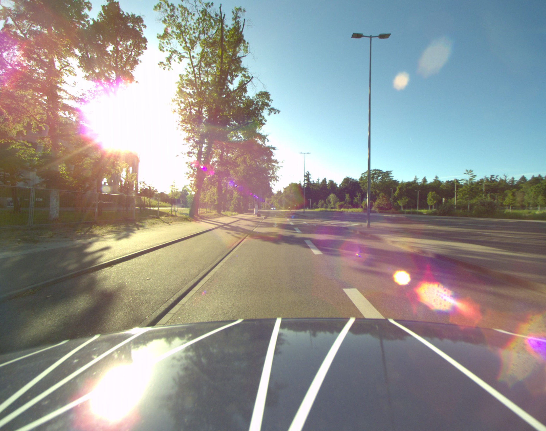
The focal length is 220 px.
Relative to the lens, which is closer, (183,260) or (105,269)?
(105,269)

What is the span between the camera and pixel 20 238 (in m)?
8.53

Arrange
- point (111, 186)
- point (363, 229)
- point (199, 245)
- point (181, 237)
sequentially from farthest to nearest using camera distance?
point (111, 186), point (363, 229), point (181, 237), point (199, 245)

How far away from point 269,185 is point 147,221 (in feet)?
145

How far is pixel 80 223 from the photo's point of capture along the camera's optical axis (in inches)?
605

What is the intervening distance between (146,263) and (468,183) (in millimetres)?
36207

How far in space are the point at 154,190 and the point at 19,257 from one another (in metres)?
40.2

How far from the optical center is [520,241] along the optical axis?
8.86m

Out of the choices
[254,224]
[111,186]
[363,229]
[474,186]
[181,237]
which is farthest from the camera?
[111,186]

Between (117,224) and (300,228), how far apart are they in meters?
12.6

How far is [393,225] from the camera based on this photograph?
1657cm

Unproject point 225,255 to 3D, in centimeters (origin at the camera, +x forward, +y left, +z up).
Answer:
(776, 165, -140)

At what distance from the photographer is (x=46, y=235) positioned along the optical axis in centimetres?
966

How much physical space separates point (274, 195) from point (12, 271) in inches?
2388

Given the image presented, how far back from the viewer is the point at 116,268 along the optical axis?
5799 mm

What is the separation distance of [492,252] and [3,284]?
12.1m

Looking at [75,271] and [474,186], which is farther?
[474,186]

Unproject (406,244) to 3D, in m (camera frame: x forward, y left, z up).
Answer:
(8.16, -5.10, -1.08)

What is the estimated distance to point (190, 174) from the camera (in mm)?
23748

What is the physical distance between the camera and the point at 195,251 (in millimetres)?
8178

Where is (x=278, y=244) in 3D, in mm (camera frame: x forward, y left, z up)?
(9839, -242, -1275)

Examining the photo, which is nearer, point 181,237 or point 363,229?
point 181,237

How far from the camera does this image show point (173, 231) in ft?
41.2
